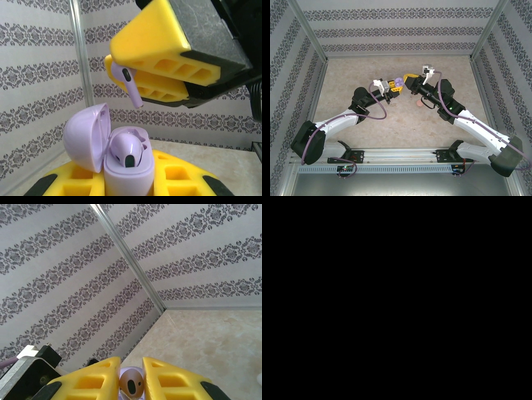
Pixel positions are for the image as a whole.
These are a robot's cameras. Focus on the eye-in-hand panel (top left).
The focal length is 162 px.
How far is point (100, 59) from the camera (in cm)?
77.8
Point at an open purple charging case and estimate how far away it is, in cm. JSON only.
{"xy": [130, 175], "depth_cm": 5.7}
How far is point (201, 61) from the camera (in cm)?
7.7
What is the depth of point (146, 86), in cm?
10.7
